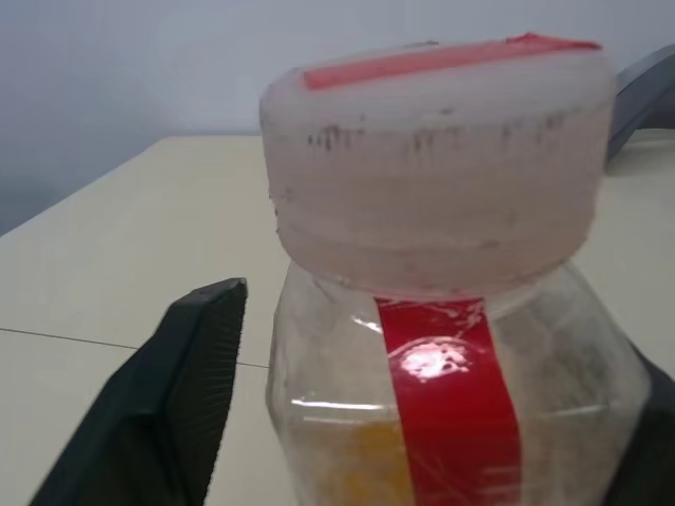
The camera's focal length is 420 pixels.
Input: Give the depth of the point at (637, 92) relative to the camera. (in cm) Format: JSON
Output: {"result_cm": 35.2}
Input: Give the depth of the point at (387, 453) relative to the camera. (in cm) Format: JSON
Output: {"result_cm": 8.1}
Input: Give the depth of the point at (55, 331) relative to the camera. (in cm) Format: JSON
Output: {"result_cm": 30.2}
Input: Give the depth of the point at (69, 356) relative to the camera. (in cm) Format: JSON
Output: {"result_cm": 27.7}
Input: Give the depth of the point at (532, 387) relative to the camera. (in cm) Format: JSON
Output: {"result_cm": 12.0}
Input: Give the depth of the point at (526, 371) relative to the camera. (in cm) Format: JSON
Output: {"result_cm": 12.2}
